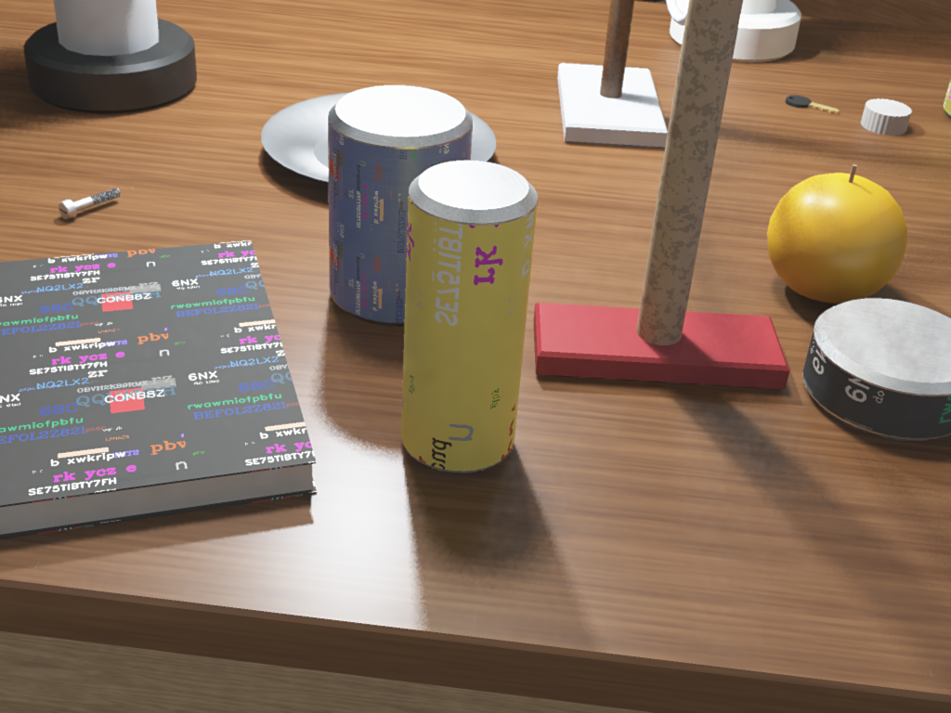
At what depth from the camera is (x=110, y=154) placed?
2.624 feet

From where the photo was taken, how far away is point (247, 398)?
21.73 inches

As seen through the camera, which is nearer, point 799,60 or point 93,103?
point 93,103

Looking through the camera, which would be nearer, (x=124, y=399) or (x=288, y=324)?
(x=124, y=399)

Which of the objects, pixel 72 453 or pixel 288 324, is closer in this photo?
pixel 72 453

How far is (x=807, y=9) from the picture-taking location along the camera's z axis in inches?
151.24

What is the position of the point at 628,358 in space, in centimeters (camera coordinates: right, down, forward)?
(7.7, 0.1, 60.6)

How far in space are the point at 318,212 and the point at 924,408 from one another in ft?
1.240

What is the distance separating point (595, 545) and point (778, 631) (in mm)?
83

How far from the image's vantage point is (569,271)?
2.312 ft

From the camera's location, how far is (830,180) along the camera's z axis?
66.6 centimetres

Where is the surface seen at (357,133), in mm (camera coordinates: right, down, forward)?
(-58, -109, 587)

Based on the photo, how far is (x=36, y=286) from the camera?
62.2 cm

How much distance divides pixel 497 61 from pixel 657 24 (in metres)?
0.191

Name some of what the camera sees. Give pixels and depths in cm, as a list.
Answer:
- bolt (72, 208): 71.6 cm
- can (465, 313): 49.1 cm

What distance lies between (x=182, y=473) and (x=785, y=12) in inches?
29.17

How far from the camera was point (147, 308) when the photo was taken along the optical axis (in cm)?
61.1

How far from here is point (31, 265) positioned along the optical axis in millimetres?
639
